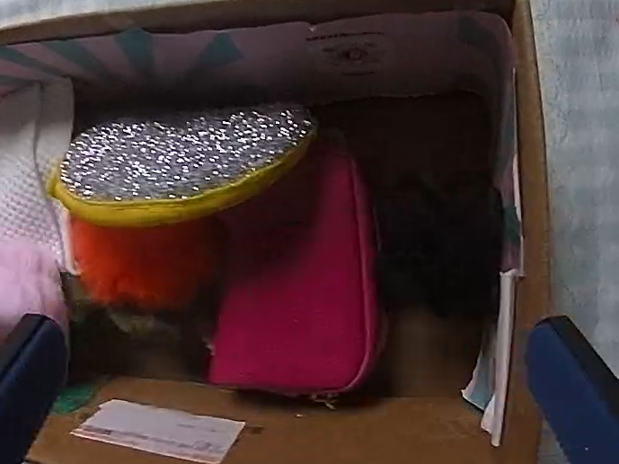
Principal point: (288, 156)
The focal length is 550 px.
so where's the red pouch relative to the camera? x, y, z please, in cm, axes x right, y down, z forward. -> (0.3, 6.2, 20.2)
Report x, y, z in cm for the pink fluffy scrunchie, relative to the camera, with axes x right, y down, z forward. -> (-12.5, 5.1, 21.8)
